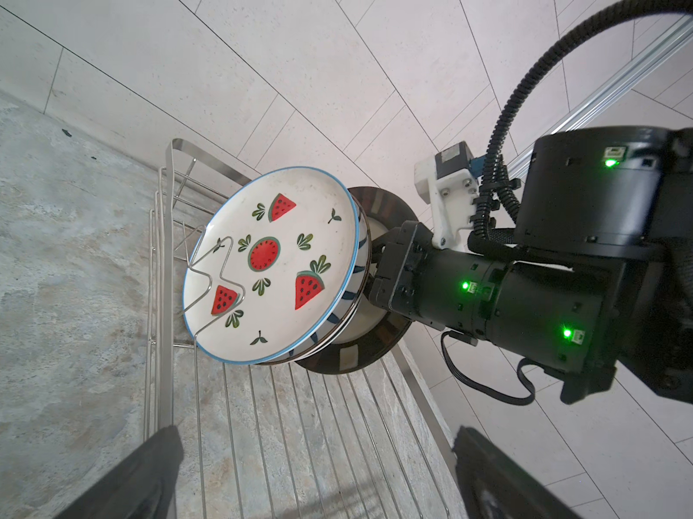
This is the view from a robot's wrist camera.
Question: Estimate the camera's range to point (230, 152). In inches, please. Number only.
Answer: 19.3

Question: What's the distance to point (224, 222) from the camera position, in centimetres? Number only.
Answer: 33.5

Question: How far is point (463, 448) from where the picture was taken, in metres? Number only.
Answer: 0.089

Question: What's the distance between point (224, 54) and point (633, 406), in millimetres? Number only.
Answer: 866

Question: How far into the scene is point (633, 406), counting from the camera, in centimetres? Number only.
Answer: 56.4

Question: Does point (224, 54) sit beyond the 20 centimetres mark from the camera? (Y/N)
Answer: Y.

